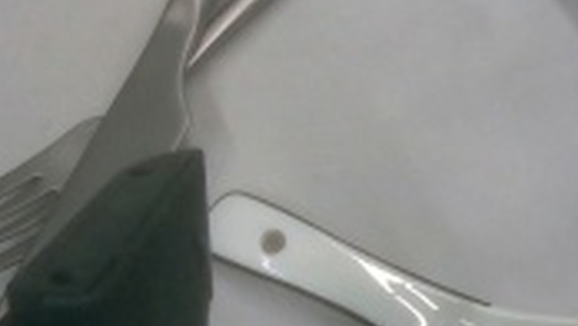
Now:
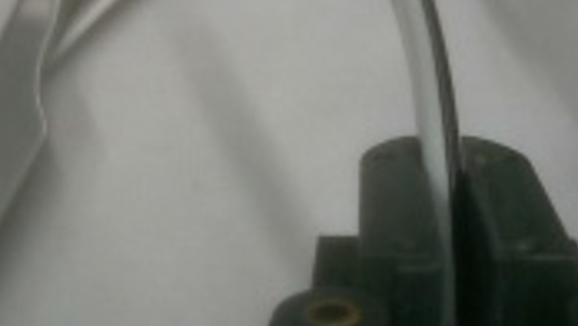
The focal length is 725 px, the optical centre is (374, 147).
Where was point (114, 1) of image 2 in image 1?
[241, 18]
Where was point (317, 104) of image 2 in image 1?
[423, 106]
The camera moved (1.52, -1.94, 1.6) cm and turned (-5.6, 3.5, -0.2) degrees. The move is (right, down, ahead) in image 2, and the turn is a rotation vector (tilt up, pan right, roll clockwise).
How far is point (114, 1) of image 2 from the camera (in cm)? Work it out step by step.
Match in image 1: (241, 18)
Lens distortion: small
Corrected for the turn = (241, 18) rotated by (5.6, -3.5, 0.2) degrees = (192, -59)
Shift in x = 192 - 114 = 78 px
Pixels from centre = 192 - 374 = -182 px
Depth = (focal length * move right - pixels from centre * move ahead) / shift = (725 * 1.52 - (-182) * 1.6) / 78 = (1102 - (-291.2)) / 78 = 1393.2 / 78 = 17.9 cm
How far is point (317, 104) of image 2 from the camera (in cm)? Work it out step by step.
Match in image 1: (423, 106)
Lens distortion: small
Corrected for the turn = (423, 106) rotated by (5.6, -3.5, 0.2) degrees = (379, 35)
Shift in y = 35 - 104 = -69 px
Pixels from centre = 35 - 147 = -112 px
Depth = (focal length * move down - pixels from centre * move ahead) / shift = (725 * (-1.94) - (-112) * 1.6) / (-69) = (-1406.5 - (-179.2)) / (-69) = -1227.3 / (-69) = 17.8 cm
